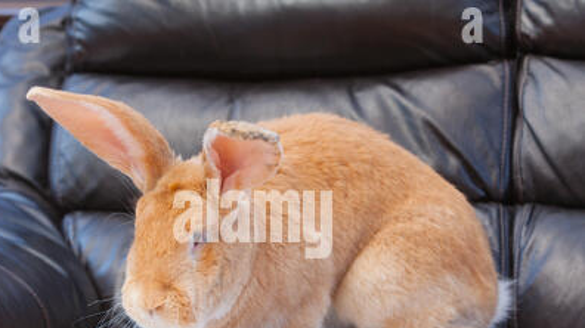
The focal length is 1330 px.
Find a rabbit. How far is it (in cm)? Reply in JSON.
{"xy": [275, 287], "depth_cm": 131.5}
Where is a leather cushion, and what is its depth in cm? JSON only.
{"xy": [352, 98], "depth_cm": 165.2}
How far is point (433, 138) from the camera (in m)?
1.62
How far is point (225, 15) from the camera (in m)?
1.67
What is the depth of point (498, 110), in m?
1.61
